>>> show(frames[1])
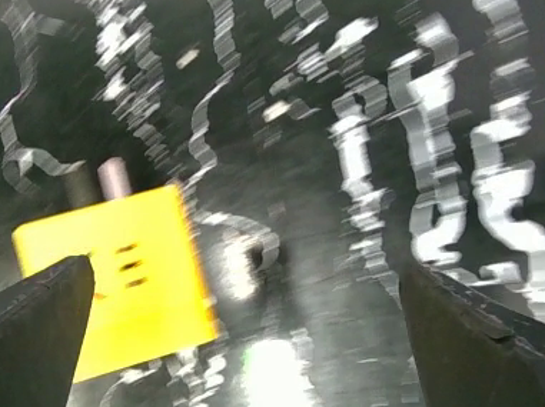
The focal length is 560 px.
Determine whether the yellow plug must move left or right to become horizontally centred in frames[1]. right
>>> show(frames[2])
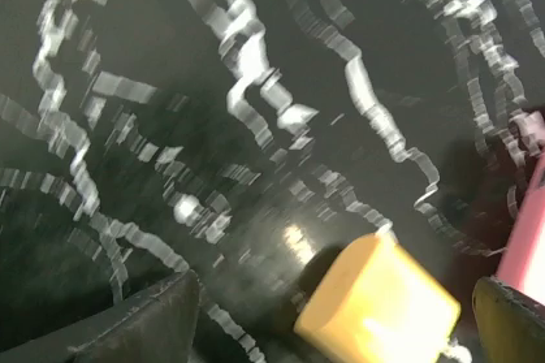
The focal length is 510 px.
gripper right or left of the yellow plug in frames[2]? left
